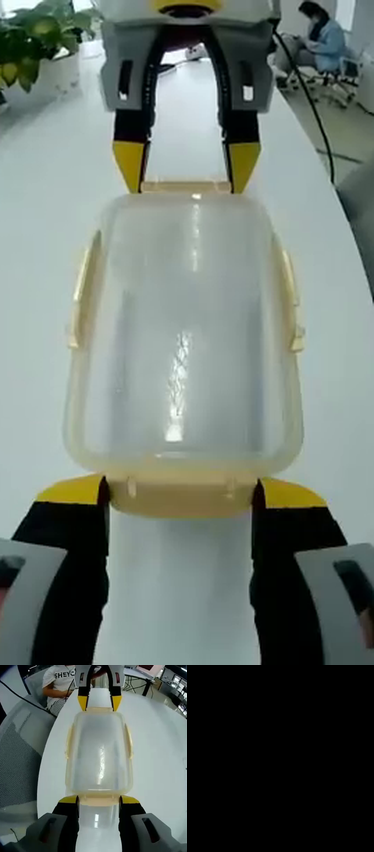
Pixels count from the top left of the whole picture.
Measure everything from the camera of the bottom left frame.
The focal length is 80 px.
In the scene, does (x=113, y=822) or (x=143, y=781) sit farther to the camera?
(x=143, y=781)

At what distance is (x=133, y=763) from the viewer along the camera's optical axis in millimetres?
216

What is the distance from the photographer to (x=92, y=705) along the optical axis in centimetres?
31.0

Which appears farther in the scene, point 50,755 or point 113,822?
point 50,755

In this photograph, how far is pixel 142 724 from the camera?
266 mm

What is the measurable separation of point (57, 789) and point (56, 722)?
24.6 cm

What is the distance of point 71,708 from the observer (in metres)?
0.308

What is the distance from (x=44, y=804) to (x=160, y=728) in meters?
0.529

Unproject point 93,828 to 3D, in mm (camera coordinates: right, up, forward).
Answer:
(-3, -186, 163)

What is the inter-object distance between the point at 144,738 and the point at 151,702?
351mm

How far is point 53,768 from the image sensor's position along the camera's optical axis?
0.729 feet

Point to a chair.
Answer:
(10, 766)

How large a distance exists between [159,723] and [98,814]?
0.448 m

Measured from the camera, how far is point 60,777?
213 mm

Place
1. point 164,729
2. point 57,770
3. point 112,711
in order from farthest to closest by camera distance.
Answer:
point 164,729
point 57,770
point 112,711

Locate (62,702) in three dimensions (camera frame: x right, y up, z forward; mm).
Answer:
(-253, 449, 526)

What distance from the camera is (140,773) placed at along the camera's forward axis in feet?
0.678

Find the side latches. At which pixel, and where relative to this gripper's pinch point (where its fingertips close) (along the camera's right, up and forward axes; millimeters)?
(128, 742), offset (43, 85, 6)

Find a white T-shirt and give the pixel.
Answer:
(61, 678)

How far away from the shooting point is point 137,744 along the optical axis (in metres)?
0.237
